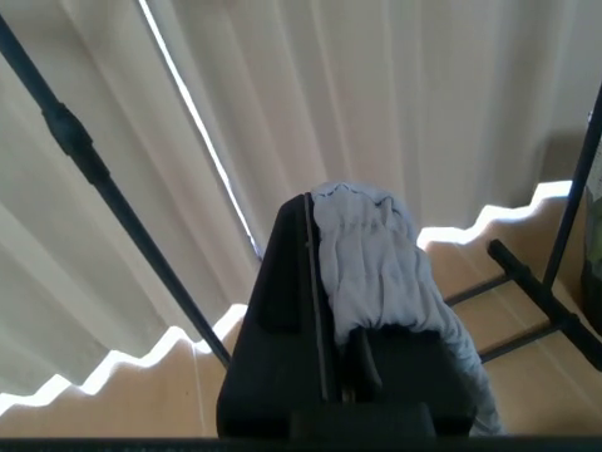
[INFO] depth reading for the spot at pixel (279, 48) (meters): 0.694
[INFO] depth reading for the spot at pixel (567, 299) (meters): 1.002
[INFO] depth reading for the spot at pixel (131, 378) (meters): 1.121
